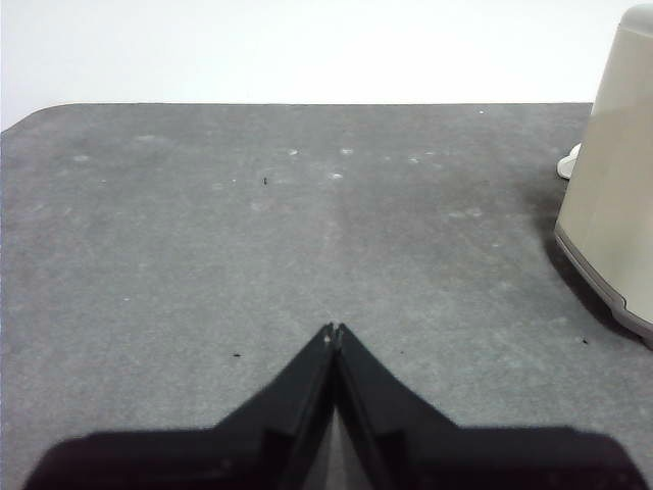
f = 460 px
- Depth of the toaster from the viewer? In cm, please. Don't guess: give 'None' if it isn't shown.
- Around 29.6 centimetres.
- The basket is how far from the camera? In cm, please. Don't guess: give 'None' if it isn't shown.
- None
- How far are the spot at (x=399, y=29) and the spot at (x=328, y=137) from each other? In cm, please.
- Best guess: 21.3 centimetres.
